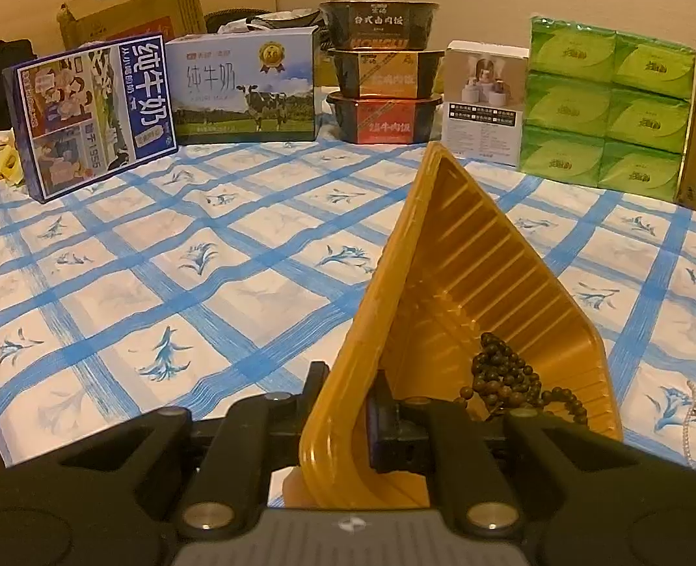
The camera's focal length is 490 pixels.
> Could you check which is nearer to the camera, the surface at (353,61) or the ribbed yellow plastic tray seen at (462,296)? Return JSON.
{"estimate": "ribbed yellow plastic tray seen at (462,296)"}
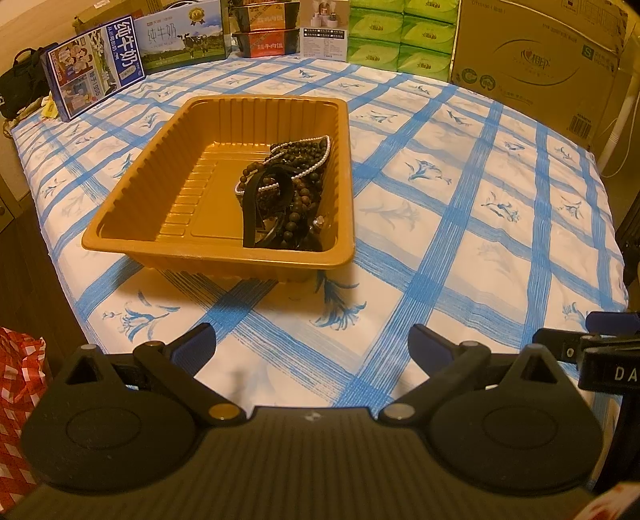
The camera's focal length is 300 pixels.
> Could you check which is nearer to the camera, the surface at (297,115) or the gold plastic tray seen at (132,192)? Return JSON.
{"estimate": "gold plastic tray seen at (132,192)"}
